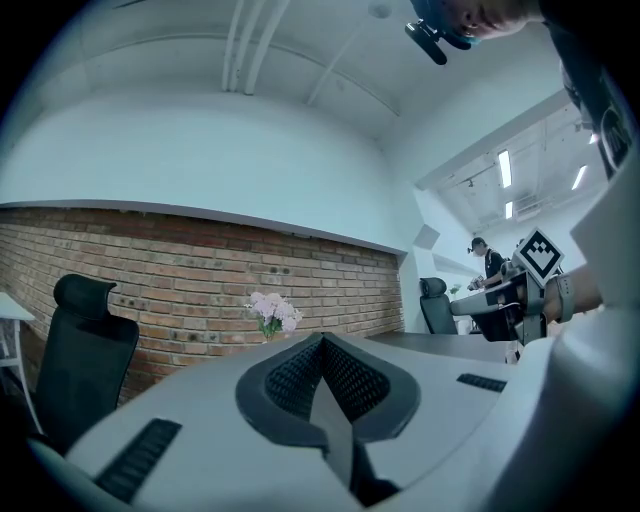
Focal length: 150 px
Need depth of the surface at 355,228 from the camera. 1013 millimetres
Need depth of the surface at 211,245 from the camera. 683 millimetres
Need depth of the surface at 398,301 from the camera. 1236 millimetres
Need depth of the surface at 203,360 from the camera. 513 millimetres
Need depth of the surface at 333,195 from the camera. 1007 millimetres
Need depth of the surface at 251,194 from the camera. 725 millimetres
